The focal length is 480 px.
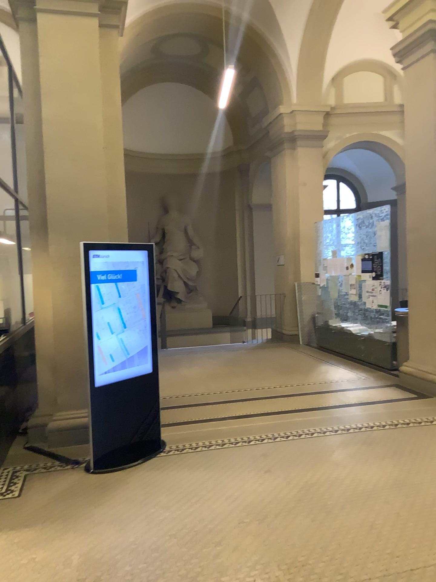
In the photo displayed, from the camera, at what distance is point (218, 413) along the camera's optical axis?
16.4 feet

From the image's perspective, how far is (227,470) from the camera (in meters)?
3.70

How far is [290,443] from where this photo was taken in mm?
4234

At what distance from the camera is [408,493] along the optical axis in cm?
323

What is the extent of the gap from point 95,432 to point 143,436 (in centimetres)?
55

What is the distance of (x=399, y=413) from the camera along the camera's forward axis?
15.6 ft

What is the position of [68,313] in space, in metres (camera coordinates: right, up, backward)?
(-1.36, -0.27, -4.40)

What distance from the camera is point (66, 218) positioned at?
4418mm

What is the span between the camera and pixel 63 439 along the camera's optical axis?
435 cm

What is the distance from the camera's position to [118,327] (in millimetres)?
4090

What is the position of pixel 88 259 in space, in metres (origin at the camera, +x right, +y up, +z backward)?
(-1.02, 0.20, -3.83)

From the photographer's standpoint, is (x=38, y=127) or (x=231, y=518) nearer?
(x=231, y=518)

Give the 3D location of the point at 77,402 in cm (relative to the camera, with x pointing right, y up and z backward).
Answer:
(-131, -110, -451)

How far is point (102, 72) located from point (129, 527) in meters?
3.86

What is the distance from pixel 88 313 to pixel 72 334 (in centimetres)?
70

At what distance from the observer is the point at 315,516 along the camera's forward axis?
298cm

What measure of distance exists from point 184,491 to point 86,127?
3261 mm

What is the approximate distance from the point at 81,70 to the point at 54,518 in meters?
3.73

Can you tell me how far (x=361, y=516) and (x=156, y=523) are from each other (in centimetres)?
126
